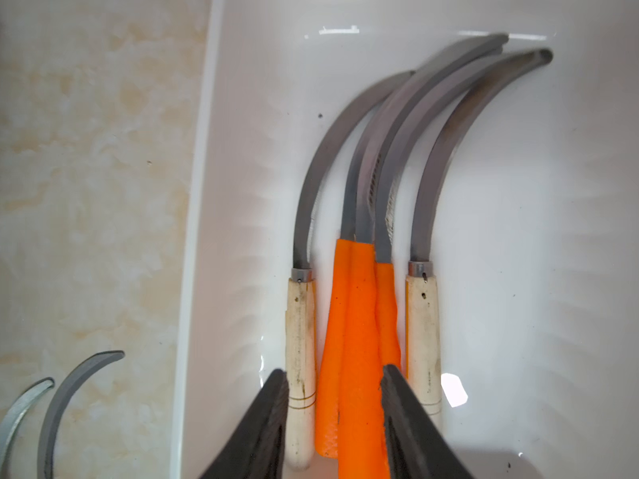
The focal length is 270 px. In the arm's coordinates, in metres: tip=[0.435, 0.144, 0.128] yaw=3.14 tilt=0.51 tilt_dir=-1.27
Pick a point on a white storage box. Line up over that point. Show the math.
White storage box: pixel (197, 208)
Spot straight below the gripper: (359, 314)
Offset right in the image ≈ -0.091 m
Offset up in the image ≈ 0.065 m
Image right, in the arm's axes = (cos(yaw), sin(yaw)) = (cos(3.14), sin(3.14)) = (-1.000, 0.002)
Image up, in the arm's axes = (-sin(yaw), cos(yaw)) = (-0.002, -1.000)
Move = offset right * image right + offset up * image up = -0.091 * (-1.000, 0.002) + 0.065 * (-0.002, -1.000) = (0.091, -0.065) m
Goal = tip + move = (0.435, 0.144) + (0.091, -0.065) = (0.526, 0.079) m
Length of the move = sqrt(0.091^2 + (-0.065)^2) = 0.112 m
Lined up before moving (within 0.02 m)? 0.112 >= 0.02, so no
